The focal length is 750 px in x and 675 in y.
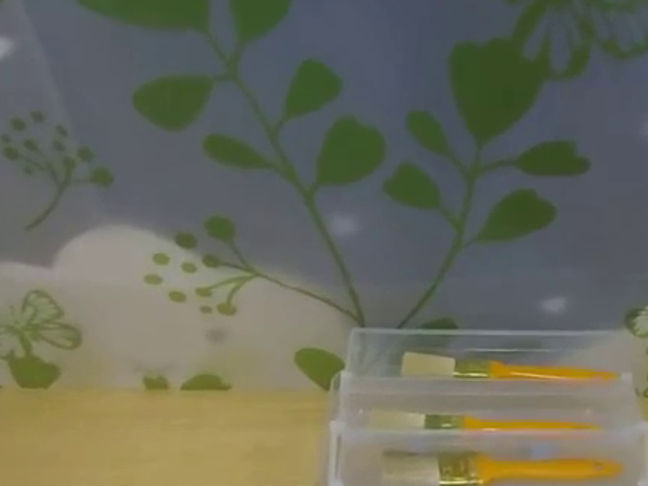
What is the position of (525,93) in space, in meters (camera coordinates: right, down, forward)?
(0.140, -0.117, 0.514)

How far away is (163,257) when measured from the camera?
643 millimetres

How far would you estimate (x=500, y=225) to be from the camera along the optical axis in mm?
586

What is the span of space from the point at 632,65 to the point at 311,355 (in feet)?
1.311

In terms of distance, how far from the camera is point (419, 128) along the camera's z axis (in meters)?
0.545

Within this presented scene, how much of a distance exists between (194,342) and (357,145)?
0.916ft

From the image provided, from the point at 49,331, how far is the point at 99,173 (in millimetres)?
212

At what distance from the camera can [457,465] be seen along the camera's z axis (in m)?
0.547

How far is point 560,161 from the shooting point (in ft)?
1.774

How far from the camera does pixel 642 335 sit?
0.643 m

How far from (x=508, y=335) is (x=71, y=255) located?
1.241 ft

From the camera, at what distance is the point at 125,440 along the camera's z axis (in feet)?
2.325

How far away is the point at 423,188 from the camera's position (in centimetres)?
57.2

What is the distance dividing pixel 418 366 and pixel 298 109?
0.792ft

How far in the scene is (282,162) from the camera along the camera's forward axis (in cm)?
56.3

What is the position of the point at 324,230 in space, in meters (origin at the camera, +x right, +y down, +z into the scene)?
(0.001, -0.011, 0.597)

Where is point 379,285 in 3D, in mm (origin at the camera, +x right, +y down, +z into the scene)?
(47, 40, 632)
